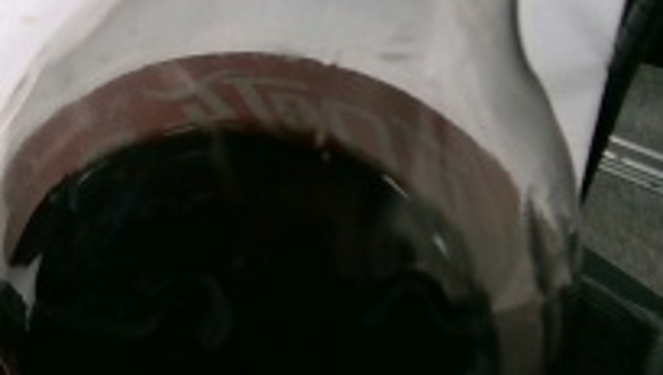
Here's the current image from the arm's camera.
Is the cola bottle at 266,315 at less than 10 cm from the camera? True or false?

True

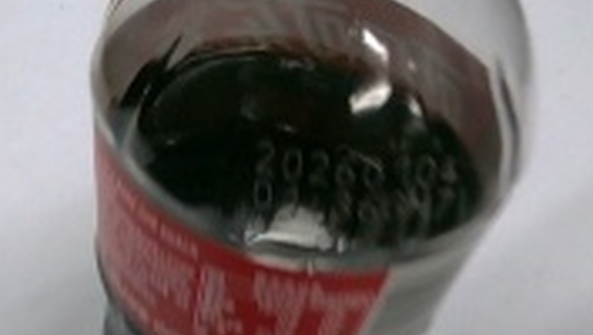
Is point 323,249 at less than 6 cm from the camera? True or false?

False

